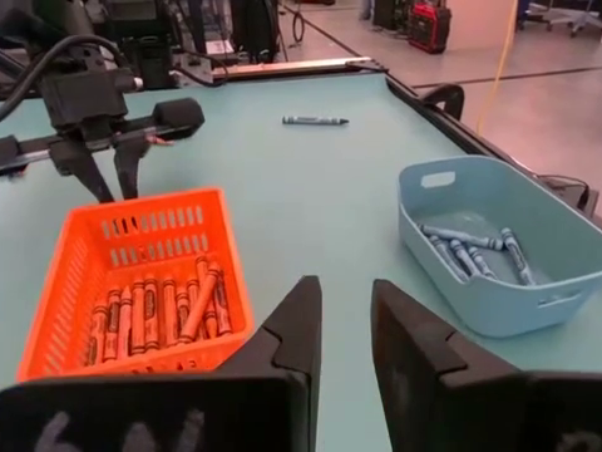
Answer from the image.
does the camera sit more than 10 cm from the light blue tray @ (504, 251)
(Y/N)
Y

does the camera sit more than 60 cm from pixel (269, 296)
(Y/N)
N

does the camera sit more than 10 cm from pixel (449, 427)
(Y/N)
N

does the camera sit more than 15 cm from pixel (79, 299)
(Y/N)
Y

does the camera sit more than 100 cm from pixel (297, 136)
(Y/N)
N

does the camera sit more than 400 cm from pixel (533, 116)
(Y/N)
N

